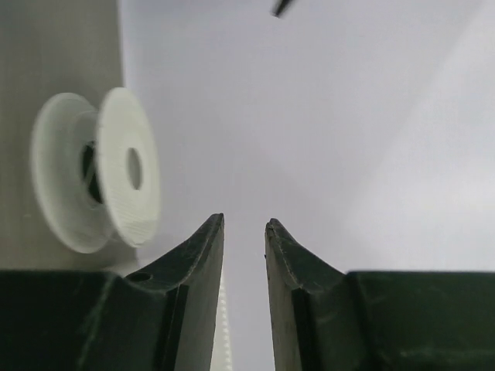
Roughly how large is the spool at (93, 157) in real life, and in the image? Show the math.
True span ≈ 20.7 cm
Endpoints: (88, 102), (102, 248)
Apparent span = sqrt((102 - 88)^2 + (248 - 102)^2) = 147 px
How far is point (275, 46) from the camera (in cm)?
60.0
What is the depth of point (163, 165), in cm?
58.2
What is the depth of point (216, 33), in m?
0.60
